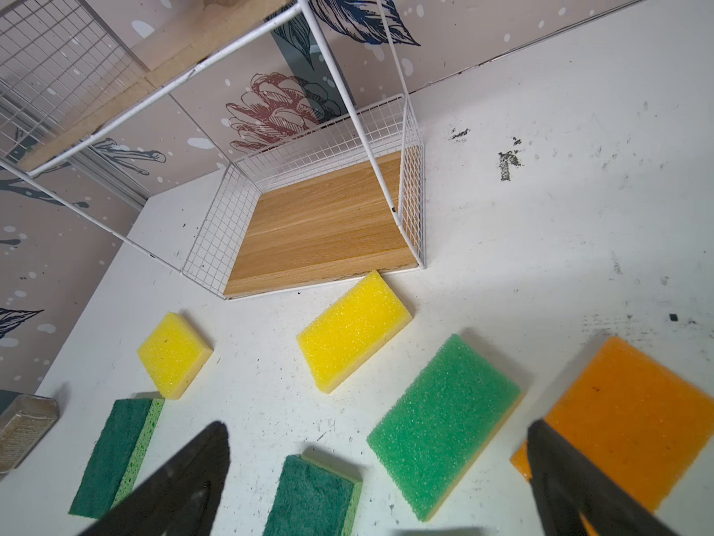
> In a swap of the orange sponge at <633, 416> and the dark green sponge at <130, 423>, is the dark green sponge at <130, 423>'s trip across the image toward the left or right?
right
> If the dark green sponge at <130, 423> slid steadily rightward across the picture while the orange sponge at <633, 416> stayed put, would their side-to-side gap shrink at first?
yes
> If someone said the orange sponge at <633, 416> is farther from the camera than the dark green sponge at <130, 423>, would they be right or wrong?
wrong
